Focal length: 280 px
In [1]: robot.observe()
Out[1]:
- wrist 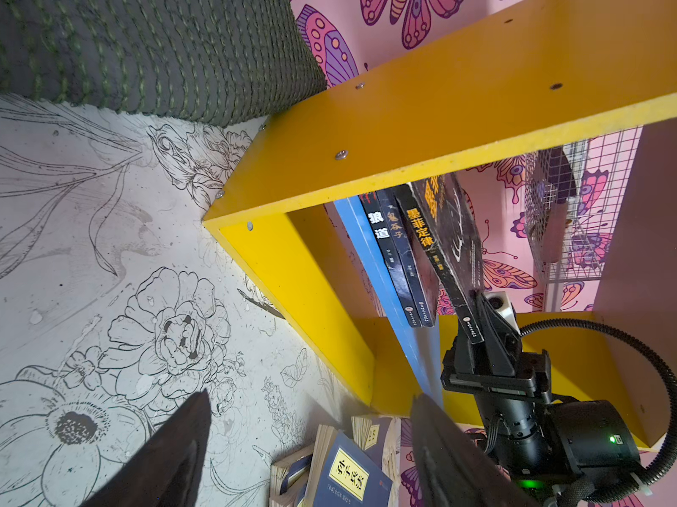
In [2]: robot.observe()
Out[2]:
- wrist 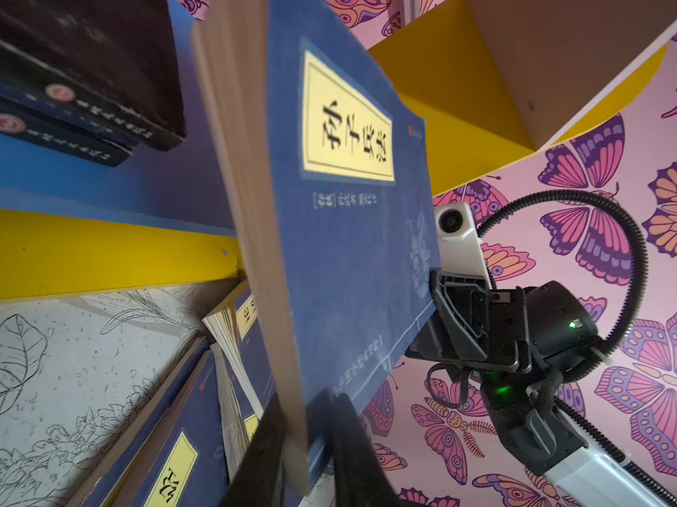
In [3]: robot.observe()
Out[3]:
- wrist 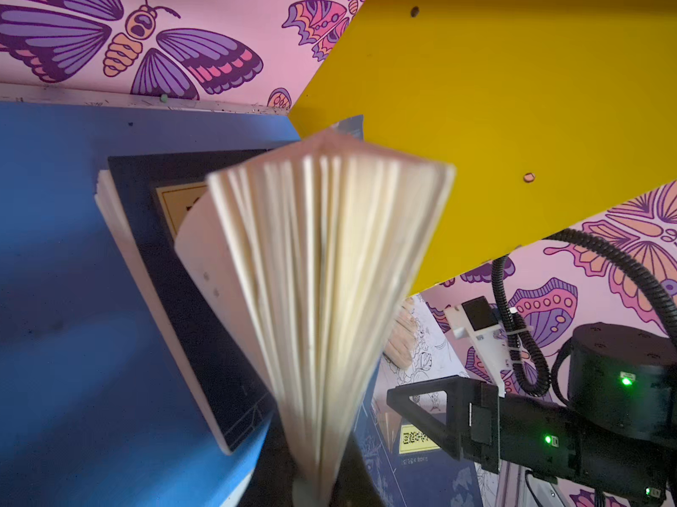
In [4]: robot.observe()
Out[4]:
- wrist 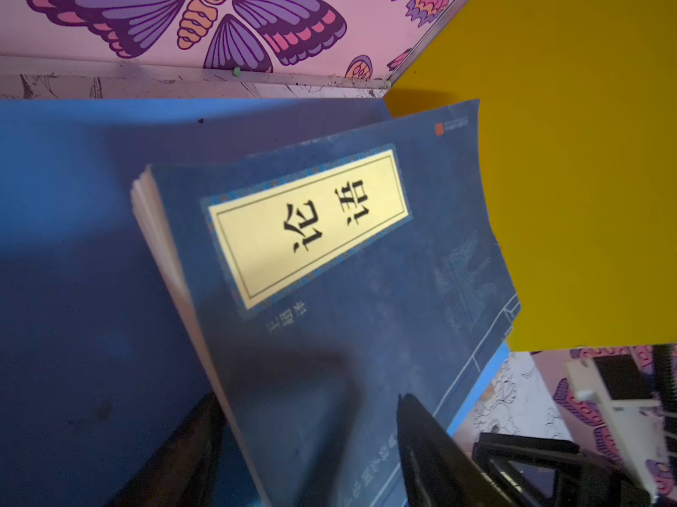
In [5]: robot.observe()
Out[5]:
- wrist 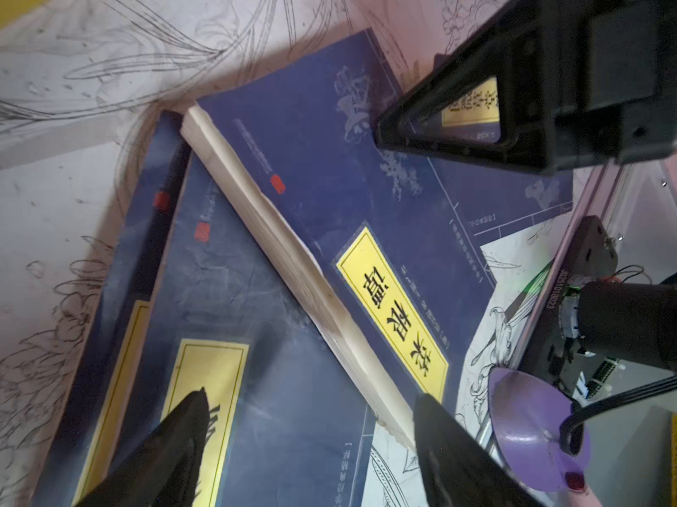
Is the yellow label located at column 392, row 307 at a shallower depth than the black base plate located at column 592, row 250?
Yes
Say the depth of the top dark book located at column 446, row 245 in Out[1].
26.8 cm
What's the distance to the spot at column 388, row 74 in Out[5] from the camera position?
17.4 cm
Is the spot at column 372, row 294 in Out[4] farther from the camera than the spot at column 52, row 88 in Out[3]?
No
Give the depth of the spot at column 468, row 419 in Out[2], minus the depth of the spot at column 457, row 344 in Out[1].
31.7 cm
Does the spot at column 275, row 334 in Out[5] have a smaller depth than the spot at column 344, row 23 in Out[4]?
Yes
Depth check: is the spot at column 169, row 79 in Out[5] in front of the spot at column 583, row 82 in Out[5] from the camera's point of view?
No
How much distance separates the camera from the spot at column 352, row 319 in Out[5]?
12.7 cm
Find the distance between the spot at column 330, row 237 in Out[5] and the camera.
13.6 cm
